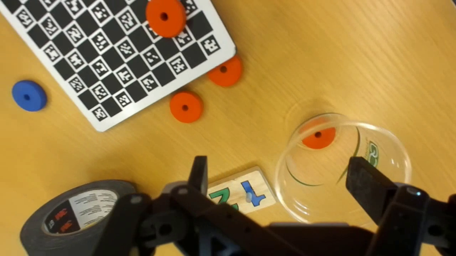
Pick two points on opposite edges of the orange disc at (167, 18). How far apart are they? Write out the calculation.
Physical span ≈ 3.8 cm
Endpoints: (146, 18), (186, 18)
Apparent span = 186 - 146 = 40 px
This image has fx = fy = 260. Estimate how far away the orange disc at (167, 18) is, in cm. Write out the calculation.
Distance from the camera = focal length · physical span / apparent span = 260 · 3.8 / 40 = 24.7 cm
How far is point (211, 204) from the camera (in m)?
0.101
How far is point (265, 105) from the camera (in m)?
0.290
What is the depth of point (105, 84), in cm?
29.1
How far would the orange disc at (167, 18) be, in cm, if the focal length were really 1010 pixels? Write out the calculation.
Distance from the camera = focal length · physical span / apparent span = 1010 · 3.8 / 40 = 96.0 cm
